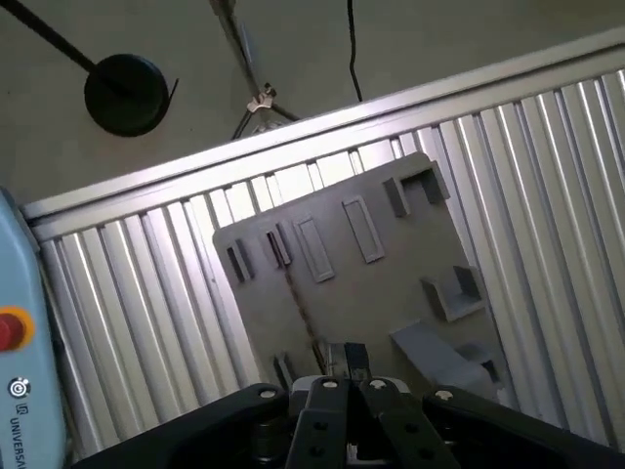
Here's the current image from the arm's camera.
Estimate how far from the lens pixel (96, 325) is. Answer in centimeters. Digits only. 34.5
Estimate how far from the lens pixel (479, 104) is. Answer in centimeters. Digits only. 35.4
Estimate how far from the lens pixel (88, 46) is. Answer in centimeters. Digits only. 112.7
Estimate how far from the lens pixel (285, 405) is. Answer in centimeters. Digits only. 11.1
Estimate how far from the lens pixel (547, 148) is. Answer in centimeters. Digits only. 35.4
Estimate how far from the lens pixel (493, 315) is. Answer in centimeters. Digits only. 35.7
